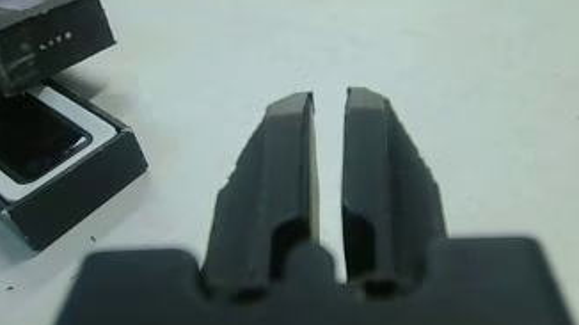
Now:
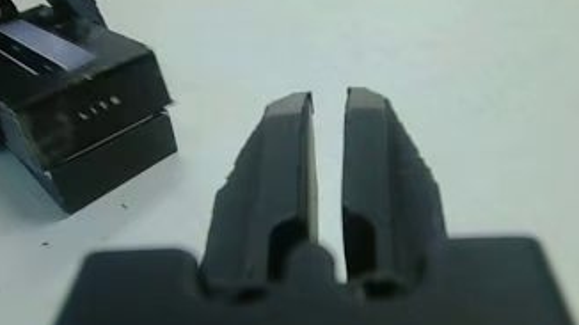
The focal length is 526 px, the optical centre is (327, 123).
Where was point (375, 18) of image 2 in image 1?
[355, 10]
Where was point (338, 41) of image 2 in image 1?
[318, 38]
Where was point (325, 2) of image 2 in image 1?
out of view
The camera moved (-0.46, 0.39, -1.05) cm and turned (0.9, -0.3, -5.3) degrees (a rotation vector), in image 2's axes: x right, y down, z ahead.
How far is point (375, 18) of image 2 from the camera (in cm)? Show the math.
Same point in image 1: (355, 10)
Lens distortion: small
Corrected for the turn = (355, 10) rotated by (-0.9, 0.3, 5.3) degrees = (368, 22)
Shift in x = 368 - 375 = -7 px, too small to triangulate
Estimated depth ≈ 28.0 cm
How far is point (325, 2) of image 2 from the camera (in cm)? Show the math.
Same point in image 1: out of view, so can't triangulate
Estimated depth ≈ 29.5 cm
